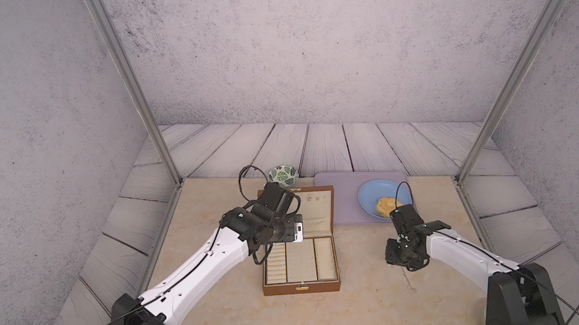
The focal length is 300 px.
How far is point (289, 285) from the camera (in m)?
0.874
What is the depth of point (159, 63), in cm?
91.3
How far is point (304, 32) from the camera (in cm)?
85.6
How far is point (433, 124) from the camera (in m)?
1.083
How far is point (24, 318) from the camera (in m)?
0.586
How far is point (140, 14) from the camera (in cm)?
81.4
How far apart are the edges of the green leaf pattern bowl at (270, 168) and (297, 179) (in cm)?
11.7
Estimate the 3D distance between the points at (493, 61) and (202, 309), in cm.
115.3
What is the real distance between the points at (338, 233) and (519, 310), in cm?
63.9
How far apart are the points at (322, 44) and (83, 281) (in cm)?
89.8
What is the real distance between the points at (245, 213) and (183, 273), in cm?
15.6
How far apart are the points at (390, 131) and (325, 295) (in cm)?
62.7
